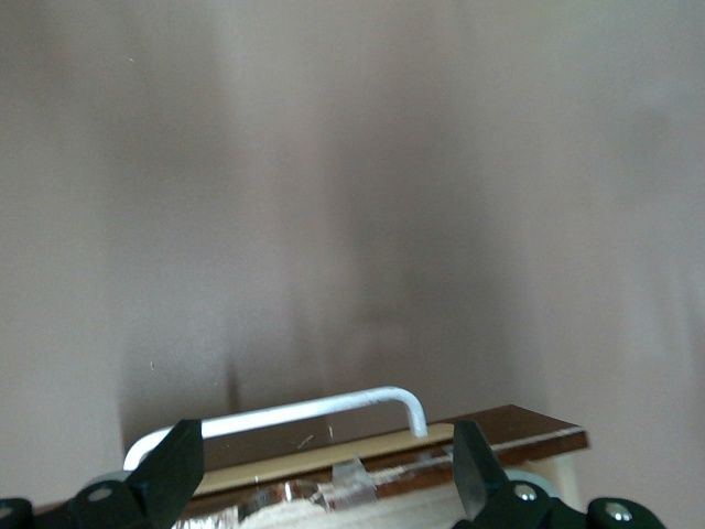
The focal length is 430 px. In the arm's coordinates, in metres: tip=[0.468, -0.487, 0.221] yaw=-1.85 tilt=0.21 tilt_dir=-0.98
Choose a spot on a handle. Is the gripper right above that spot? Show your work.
Handle: at (322, 405)
Spot straight below the gripper: (310, 356)
Error right in the picture: about 0.006 m
Error up in the picture: about -0.027 m
Picture right, in the arm's axes = (cos(yaw), sin(yaw)) = (cos(-1.85), sin(-1.85)) = (-0.276, -0.961)
Picture up, in the arm's axes = (-sin(yaw), cos(yaw)) = (0.961, -0.276)
Move = error right * picture right + error up * picture up = 0.006 * (-0.276, -0.961) + (-0.027) * (0.961, -0.276) = (-0.028, 0.002) m
Target = tip + move = (0.468, -0.487) + (-0.028, 0.002) = (0.440, -0.485) m
Distance to move = sqrt((-0.028)^2 + 0.002^2) = 0.028 m
Lined up (within 0.02 m)? 0.028 >= 0.02, so no
